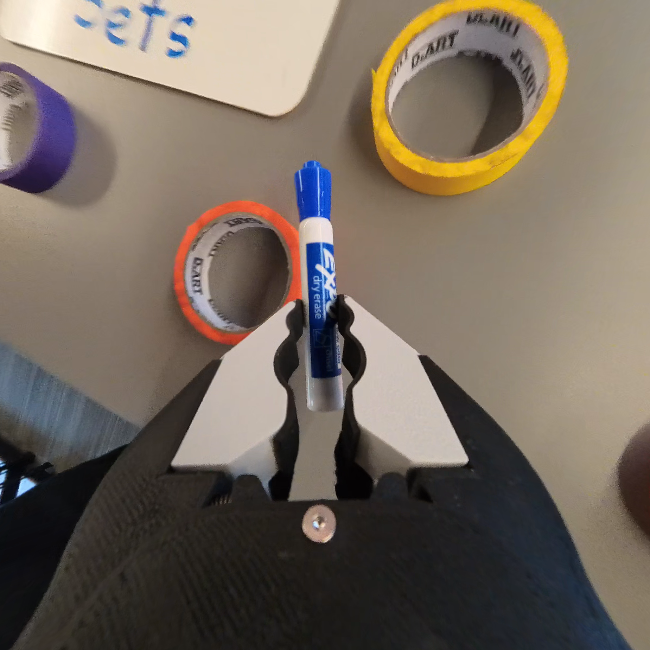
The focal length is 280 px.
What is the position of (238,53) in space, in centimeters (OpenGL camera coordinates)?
(-6.4, 20.0, -21.0)

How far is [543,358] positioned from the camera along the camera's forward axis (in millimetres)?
171

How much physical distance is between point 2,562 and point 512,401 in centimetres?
40.5

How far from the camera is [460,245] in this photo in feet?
0.59

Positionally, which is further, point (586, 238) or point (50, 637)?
point (586, 238)

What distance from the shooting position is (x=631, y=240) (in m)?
0.16

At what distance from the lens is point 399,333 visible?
0.624ft

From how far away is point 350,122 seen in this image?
194 millimetres

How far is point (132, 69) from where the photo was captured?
0.23 m

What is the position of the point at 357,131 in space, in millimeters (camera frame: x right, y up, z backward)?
(22, 132, -193)

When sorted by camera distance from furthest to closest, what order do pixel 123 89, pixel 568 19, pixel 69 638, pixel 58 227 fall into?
pixel 58 227 → pixel 123 89 → pixel 568 19 → pixel 69 638

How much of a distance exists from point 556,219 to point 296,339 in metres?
0.17

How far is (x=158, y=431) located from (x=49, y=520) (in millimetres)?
340

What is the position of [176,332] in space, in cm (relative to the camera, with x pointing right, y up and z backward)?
(-12.1, -0.6, -23.1)

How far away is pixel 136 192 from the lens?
236 mm

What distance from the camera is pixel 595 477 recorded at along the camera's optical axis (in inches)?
6.53

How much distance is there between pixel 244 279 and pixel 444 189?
14.8 centimetres

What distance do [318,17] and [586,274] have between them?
0.24 metres

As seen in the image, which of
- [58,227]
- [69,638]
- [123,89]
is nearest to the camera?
[69,638]

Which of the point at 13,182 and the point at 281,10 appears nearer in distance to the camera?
the point at 281,10

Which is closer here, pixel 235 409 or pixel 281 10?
pixel 235 409

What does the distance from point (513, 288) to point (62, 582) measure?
21.3cm

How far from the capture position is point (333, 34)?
0.20 metres
